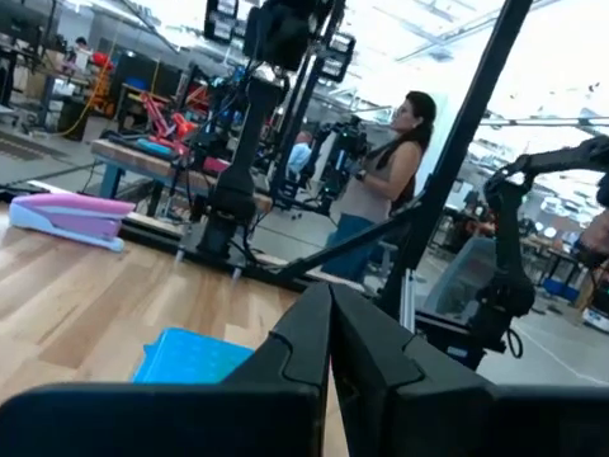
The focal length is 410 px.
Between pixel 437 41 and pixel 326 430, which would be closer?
pixel 326 430

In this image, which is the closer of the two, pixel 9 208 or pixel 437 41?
pixel 9 208

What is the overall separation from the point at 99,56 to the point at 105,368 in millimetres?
4762

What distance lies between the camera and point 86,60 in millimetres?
4283

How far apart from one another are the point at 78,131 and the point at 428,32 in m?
4.001

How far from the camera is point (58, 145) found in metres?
4.795

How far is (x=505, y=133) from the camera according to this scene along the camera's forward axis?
458.5cm

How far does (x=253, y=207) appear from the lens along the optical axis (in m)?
0.740

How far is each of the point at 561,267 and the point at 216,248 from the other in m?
4.827

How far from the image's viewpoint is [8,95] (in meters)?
4.384

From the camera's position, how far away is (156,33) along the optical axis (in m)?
4.238

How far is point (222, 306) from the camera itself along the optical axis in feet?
2.060

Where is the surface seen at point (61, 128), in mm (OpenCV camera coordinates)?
(-2675, -1094, 4456)

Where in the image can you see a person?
(390, 165)

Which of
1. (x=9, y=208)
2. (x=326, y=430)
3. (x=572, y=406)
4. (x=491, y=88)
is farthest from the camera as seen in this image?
(x=491, y=88)

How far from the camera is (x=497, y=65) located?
734mm

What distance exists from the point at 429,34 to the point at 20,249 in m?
4.880

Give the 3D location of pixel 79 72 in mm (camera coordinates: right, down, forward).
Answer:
(-2391, -1647, 4302)
